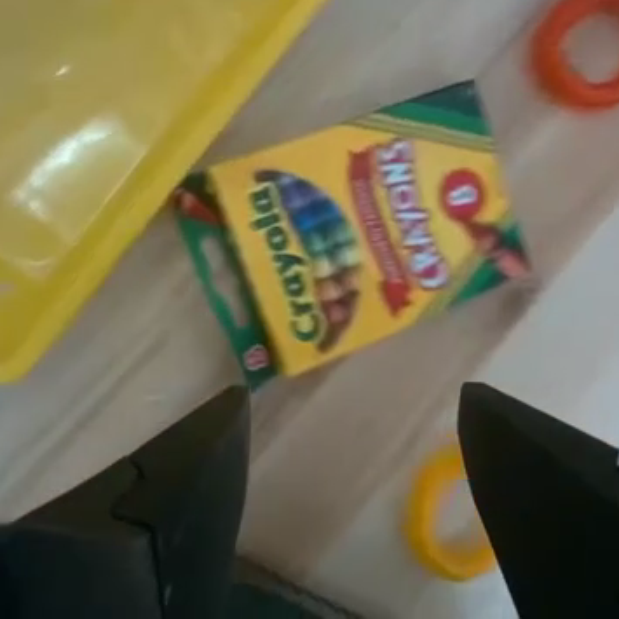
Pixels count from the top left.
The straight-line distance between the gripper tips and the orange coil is 0.190 m.
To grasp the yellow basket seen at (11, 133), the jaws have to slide left.
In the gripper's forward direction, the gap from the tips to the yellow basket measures 0.073 m.
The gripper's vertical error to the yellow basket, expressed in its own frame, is 0.048 m up.
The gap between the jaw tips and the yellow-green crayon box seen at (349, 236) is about 0.082 m.
